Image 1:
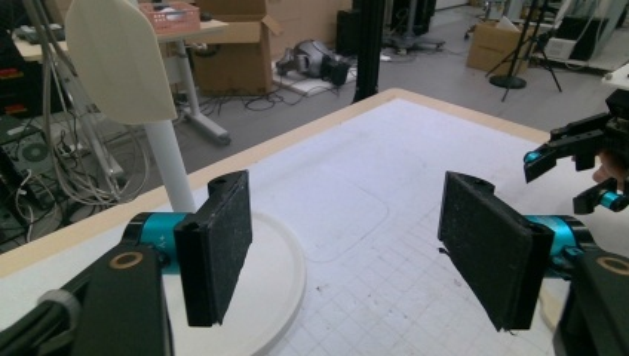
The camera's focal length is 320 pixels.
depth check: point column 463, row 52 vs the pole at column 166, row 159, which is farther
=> point column 463, row 52
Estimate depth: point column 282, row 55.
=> 2.95 m
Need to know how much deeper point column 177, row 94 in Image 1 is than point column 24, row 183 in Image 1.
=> 1.08 m
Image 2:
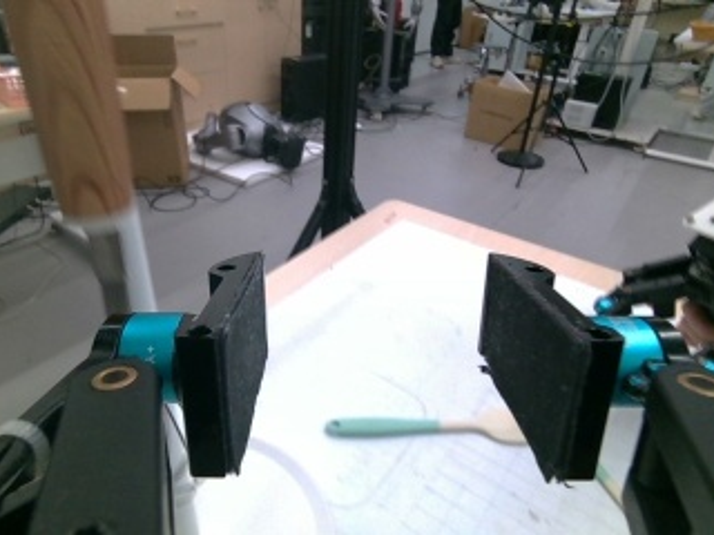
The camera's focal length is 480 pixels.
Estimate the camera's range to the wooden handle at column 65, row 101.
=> 0.16 m
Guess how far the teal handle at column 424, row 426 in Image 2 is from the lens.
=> 0.45 m
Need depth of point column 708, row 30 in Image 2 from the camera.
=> 2.83 m
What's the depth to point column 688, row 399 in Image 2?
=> 0.06 m
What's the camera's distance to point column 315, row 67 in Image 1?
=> 2.54 m
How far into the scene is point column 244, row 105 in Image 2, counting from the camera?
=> 2.59 m
